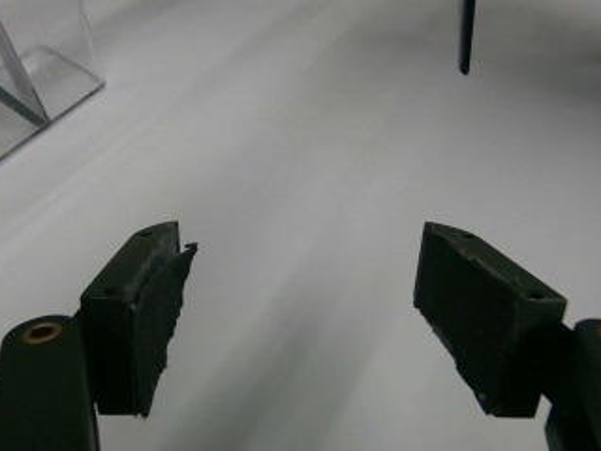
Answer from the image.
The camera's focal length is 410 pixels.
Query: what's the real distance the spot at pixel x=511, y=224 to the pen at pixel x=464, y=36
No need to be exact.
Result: That's roughly 156 millimeters.
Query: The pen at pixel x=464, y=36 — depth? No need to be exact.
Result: 298 millimeters or so.
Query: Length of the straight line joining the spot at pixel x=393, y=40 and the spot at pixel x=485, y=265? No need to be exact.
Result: Somewhere around 249 millimeters.
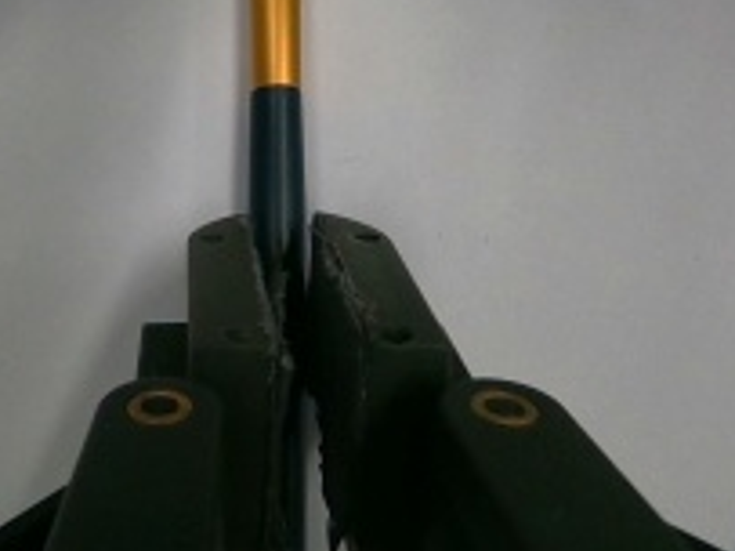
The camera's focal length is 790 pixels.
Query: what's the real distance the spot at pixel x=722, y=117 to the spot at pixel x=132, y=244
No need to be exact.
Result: That's roughly 91 millimeters.
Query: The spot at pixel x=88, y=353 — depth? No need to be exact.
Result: 108 millimeters or so.
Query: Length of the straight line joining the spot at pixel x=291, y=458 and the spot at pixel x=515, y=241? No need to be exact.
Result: Somewhere around 49 millimeters.
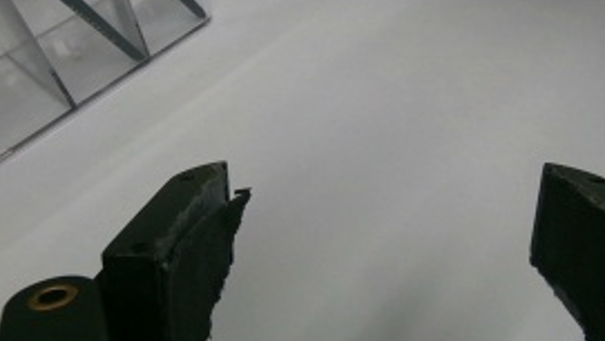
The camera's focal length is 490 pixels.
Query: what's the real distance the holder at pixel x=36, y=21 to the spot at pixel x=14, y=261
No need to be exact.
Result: That's roughly 90 millimeters.
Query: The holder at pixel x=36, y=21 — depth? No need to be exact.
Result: 188 millimeters or so.
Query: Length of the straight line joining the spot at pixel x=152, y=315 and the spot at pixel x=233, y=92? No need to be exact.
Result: Somewhere around 170 millimeters.
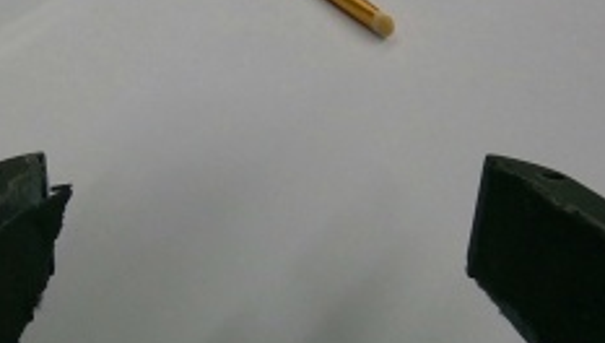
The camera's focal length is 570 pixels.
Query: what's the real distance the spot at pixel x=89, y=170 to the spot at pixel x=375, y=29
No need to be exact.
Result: That's roughly 116 millimeters.
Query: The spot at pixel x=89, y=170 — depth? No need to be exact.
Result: 166 millimeters or so.
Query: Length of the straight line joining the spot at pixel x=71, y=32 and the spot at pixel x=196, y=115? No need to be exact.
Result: Somewhere around 61 millimeters.
